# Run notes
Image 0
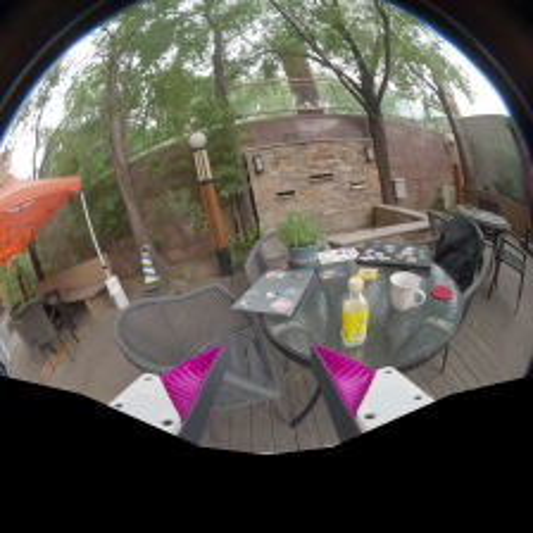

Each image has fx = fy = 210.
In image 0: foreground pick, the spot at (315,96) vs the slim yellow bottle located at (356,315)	The slim yellow bottle located at (356,315).
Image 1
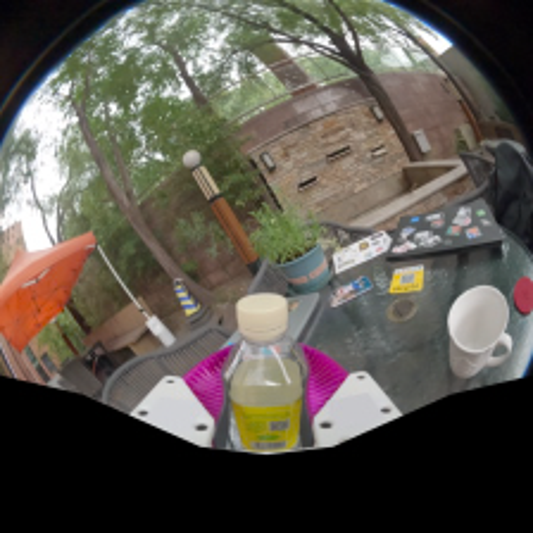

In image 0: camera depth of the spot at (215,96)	8.0 ft.
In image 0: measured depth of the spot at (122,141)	7.6 ft.
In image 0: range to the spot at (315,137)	9.9 ft.
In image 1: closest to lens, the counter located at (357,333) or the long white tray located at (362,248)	The counter.
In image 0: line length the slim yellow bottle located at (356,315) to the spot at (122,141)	12.8 ft.
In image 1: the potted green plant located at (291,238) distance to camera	2.0 ft.
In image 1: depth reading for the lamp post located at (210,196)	8.0 ft.
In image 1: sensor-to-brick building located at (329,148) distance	8.9 ft.
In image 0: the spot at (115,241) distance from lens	9.7 ft.
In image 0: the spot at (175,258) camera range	11.0 ft.
